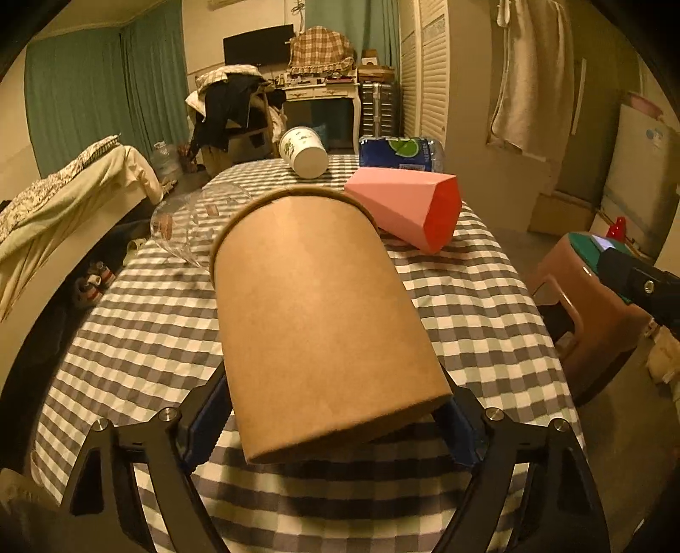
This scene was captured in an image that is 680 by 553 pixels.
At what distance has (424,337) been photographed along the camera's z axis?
0.080 metres

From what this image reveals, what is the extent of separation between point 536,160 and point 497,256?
1297 millimetres

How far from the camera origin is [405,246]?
219 mm

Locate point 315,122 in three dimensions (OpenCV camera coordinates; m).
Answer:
(-0.148, -1.642, 2.166)

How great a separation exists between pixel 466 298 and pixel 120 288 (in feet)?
1.007

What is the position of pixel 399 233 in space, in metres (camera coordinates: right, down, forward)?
(0.056, -0.047, 0.206)

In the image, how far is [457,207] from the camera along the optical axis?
0.199 metres

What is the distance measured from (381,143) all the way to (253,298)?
0.963ft

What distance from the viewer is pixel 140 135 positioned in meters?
2.272

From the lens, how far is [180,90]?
6.495ft

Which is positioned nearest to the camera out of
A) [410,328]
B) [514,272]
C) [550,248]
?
[410,328]

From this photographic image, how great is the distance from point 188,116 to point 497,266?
11.174 ft

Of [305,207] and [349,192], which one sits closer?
[305,207]

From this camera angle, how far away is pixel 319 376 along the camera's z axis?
61 millimetres

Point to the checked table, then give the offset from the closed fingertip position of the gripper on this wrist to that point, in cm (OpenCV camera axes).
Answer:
(477,307), offset (10.1, -2.4, 3.0)

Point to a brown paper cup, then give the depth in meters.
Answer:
[319, 307], 0.071 meters

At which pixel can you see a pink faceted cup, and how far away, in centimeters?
(409, 209), 18.3 centimeters

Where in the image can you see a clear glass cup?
(192, 226)

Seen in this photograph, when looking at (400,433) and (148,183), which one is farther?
(148,183)

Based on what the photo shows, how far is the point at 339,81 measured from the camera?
1630mm

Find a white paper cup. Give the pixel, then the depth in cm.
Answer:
(304, 152), 32.8 cm

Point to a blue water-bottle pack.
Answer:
(398,154)

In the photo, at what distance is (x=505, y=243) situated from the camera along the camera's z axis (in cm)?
110.3
